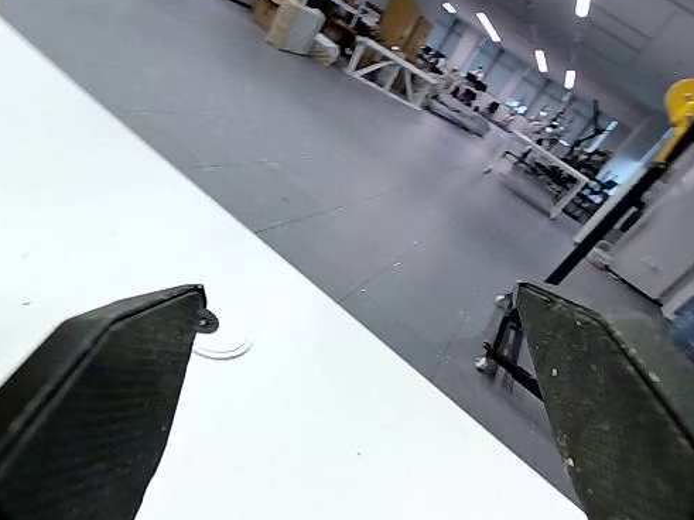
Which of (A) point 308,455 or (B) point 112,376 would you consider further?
(A) point 308,455

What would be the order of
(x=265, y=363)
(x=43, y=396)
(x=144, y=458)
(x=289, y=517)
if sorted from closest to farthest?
1. (x=43, y=396)
2. (x=144, y=458)
3. (x=289, y=517)
4. (x=265, y=363)

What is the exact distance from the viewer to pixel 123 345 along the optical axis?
69mm

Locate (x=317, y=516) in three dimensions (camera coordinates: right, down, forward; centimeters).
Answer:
(-1.7, 15.1, 25.0)

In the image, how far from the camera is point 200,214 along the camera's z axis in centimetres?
44.4

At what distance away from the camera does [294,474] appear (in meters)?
0.265

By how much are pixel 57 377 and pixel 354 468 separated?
26.7 centimetres

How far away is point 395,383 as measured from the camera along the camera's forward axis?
380mm

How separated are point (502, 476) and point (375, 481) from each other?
13.0cm

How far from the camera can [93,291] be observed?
0.987ft

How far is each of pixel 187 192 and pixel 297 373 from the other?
24.6 centimetres

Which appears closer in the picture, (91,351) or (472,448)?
(91,351)

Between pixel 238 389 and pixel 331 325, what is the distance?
12.6cm

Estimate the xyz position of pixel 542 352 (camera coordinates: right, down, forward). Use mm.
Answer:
(41, 19, 89)

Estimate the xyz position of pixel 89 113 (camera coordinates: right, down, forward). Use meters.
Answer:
(-0.286, -0.162, 0.486)

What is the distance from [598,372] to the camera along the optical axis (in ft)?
0.224

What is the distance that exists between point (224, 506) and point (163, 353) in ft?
0.626

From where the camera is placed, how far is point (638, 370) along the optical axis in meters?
0.060

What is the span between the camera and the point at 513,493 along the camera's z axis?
342mm

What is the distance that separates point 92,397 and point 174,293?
29mm

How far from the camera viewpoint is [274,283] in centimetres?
41.2

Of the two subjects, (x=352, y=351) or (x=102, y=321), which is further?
(x=352, y=351)

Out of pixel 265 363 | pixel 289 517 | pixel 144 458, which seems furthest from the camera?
pixel 265 363
